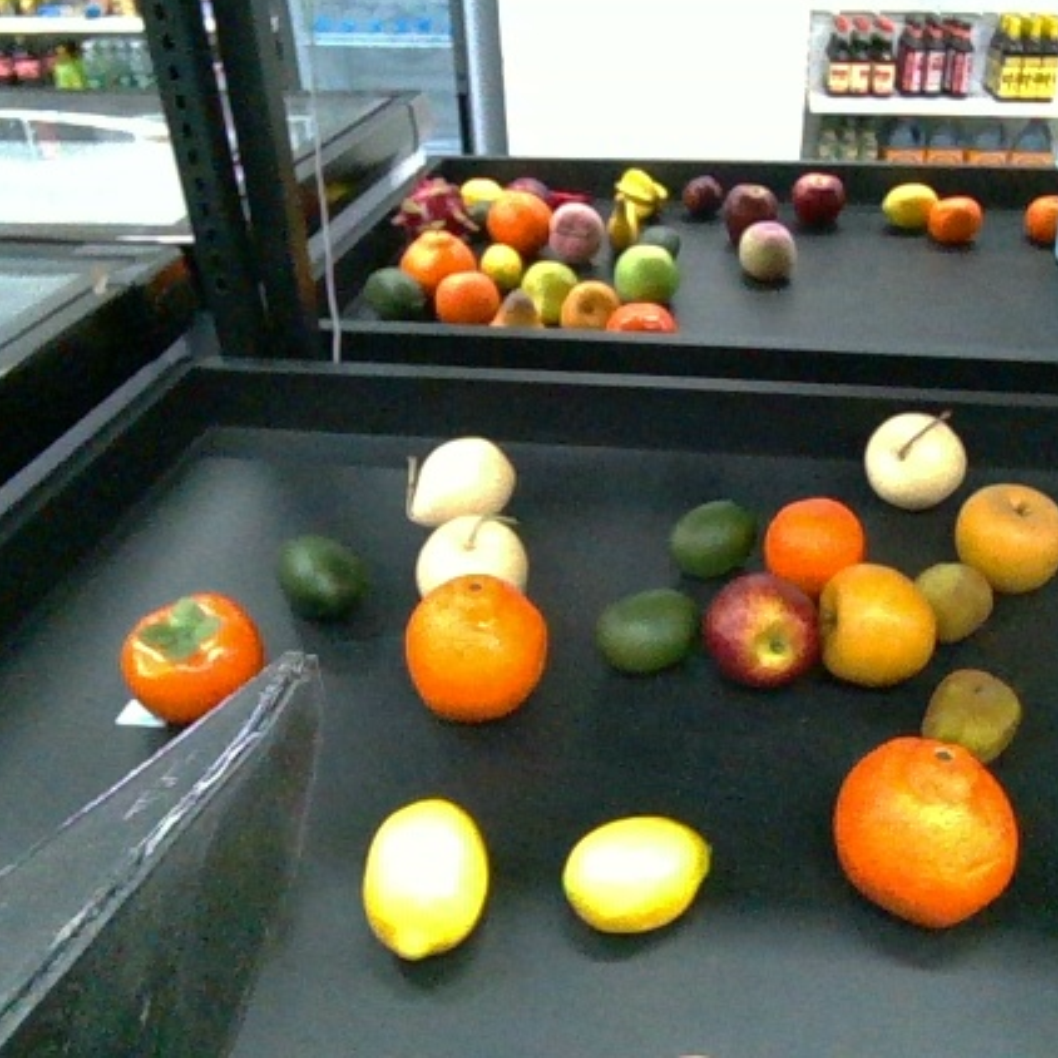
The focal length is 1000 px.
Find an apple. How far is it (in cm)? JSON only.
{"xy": [763, 625], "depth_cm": 70.2}
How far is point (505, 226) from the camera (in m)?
1.477
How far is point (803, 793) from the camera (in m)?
0.635
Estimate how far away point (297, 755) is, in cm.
9.6
